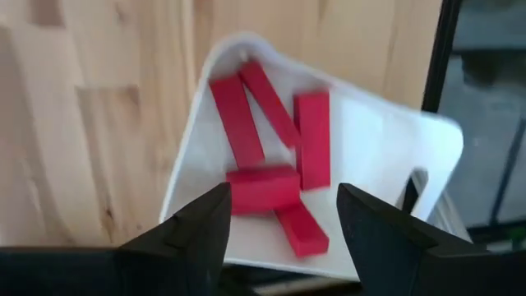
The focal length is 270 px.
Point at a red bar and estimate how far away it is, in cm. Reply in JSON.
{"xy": [227, 89], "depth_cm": 21.2}
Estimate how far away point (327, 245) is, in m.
0.207
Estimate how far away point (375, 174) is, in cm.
26.5
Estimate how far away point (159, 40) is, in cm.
20.3
